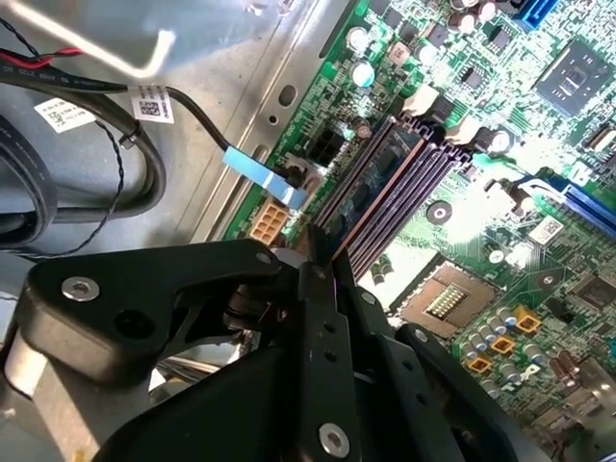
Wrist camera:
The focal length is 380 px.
### From the camera's point of view, is point (337, 299) more than 6 cm away? (yes/no)
Yes

### For this photo, is point (147, 219) or point (399, 34) closer to the camera?
It looks like point (399, 34) is nearer.

### Is point (365, 71) at a shallower depth than point (78, 227)? (yes/no)
Yes

